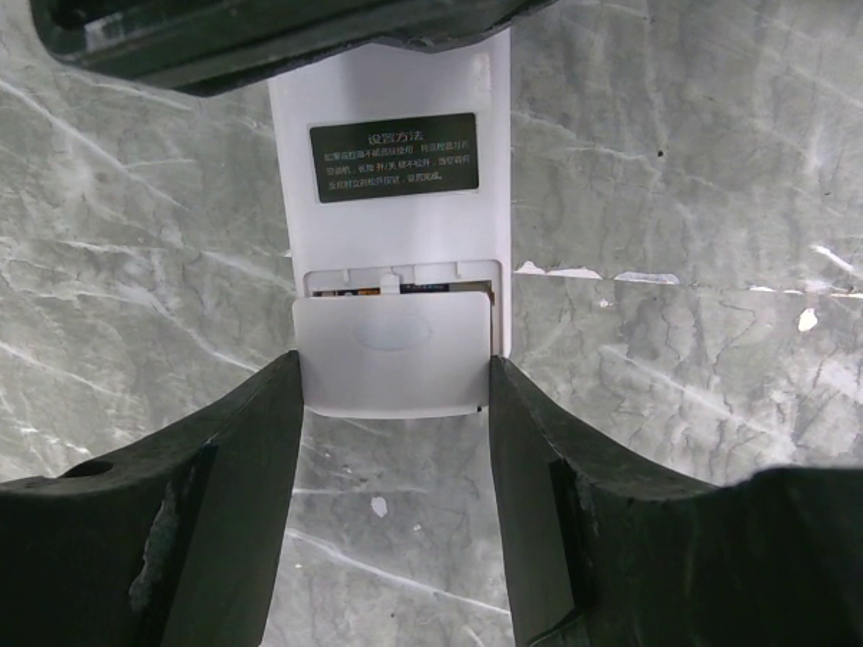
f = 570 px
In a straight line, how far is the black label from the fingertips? 5.6 centimetres.
